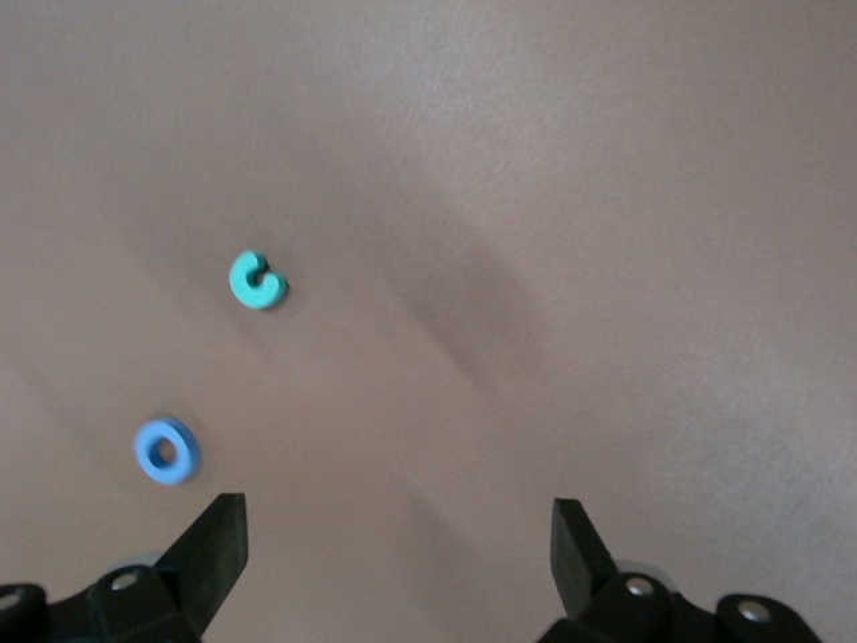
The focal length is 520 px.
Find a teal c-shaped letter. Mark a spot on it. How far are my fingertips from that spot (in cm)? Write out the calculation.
Where the fingertips would meet: at (400, 523), depth ≈ 16.4 cm
Teal c-shaped letter: at (256, 281), depth ≈ 24.2 cm
Ahead = object depth − fingertip depth = 24.2 − 16.4 = 7.8 cm
Right of the fingertips ≈ -7.2 cm
Down from the fingertips ≈ -8.3 cm
Distance = √(ahead² + right² + down²) = √(7.8² + (-7.2)² + (-8.3)²) = 13.5 cm
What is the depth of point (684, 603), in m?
0.106
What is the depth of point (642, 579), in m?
0.106
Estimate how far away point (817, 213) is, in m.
0.190
